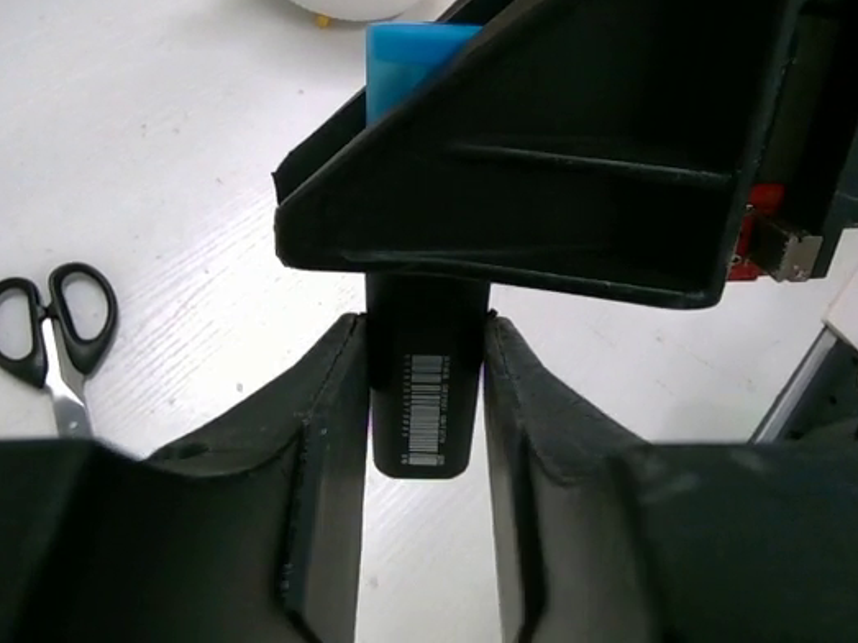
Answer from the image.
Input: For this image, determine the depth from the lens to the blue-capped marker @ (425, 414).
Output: Estimated at 14.4 centimeters.
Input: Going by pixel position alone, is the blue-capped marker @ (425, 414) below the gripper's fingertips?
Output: Yes.
